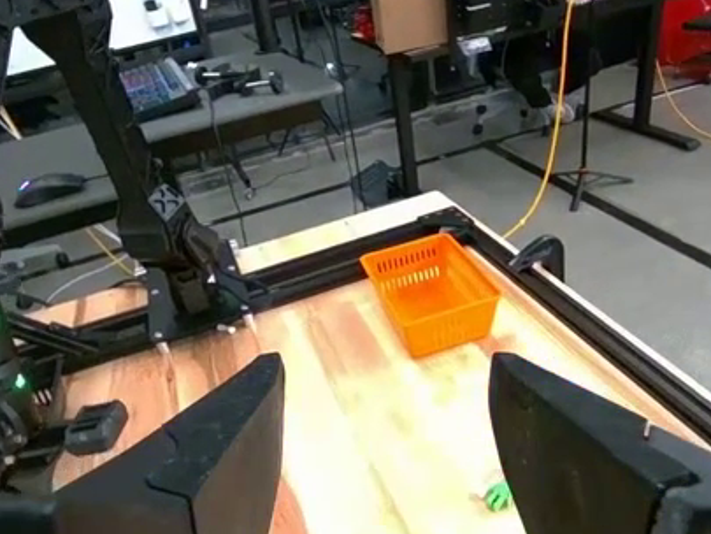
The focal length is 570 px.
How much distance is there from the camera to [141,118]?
1.036 meters

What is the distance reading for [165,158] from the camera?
39.69 inches

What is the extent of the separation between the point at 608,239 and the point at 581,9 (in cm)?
96.1

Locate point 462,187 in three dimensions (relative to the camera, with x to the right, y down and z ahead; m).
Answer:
(0.543, -0.405, 2.920)

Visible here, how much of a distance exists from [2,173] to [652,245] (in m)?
2.152

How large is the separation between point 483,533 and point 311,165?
314.6cm

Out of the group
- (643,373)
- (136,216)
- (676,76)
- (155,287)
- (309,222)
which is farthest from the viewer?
(676,76)

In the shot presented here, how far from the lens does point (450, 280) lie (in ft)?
2.282

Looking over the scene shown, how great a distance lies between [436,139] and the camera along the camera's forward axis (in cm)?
353.0

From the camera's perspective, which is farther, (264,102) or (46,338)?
(264,102)

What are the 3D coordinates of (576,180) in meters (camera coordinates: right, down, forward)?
(1.049, -0.412, 2.732)

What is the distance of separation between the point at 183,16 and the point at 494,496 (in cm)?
270.3

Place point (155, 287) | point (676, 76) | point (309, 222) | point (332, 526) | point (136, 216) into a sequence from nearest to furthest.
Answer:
1. point (332, 526)
2. point (136, 216)
3. point (155, 287)
4. point (309, 222)
5. point (676, 76)

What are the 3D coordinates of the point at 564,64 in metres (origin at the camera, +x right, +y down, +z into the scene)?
(0.862, -0.838, 2.381)

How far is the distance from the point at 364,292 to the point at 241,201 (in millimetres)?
2554

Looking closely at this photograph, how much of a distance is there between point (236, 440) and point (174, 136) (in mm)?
1003

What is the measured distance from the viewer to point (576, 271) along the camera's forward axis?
7.009 ft

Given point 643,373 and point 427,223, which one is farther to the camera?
point 427,223

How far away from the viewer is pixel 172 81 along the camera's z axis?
1137mm

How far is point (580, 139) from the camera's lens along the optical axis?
3095mm

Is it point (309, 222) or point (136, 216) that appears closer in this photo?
point (136, 216)

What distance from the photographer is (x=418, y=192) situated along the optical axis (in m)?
2.908

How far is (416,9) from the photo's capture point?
2.206 m
